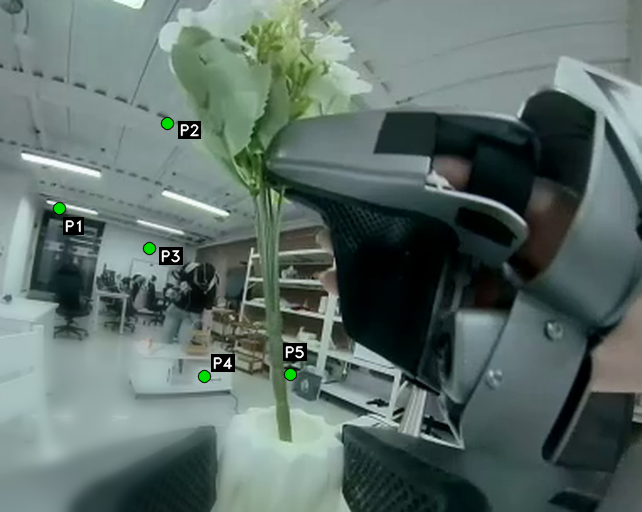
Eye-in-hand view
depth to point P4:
2.10 m
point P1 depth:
3.91 m
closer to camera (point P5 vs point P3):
point P5
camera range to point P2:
2.55 m
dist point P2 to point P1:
4.13 m
